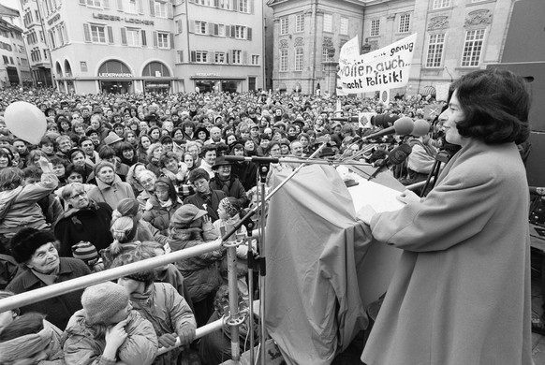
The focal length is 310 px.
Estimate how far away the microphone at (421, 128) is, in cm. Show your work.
Edges: (413, 128), (430, 128)
Physical size across the view ≈ 8.8 cm
Size in pixels = 430 - 413 = 17 px
Depth = focal length * physical size / size in pixels = 310 * 8.8 / 17 = 160.5 cm
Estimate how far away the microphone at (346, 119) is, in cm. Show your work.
Edges: (330, 119), (358, 119)
Physical size across the view ≈ 20.3 cm
Size in pixels = 358 - 330 = 28 px
Depth = focal length * physical size / size in pixels = 310 * 20.3 / 28 = 224.8 cm
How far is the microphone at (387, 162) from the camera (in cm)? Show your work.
Edges: (367, 178), (411, 149)
Physical size across the view ≈ 31.2 cm
Size in pixels = sqrt((411 - 367)^2 + (178 - 149)^2) = 53 px
Depth = focal length * physical size / size in pixels = 310 * 31.2 / 53 = 182.5 cm
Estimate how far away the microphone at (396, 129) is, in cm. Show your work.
Edges: (362, 137), (413, 130)
Physical size across the view ≈ 25.2 cm
Size in pixels = sqrt((413 - 362)^2 + (137 - 130)^2) = 51 px
Depth = focal length * physical size / size in pixels = 310 * 25.2 / 51 = 153.2 cm
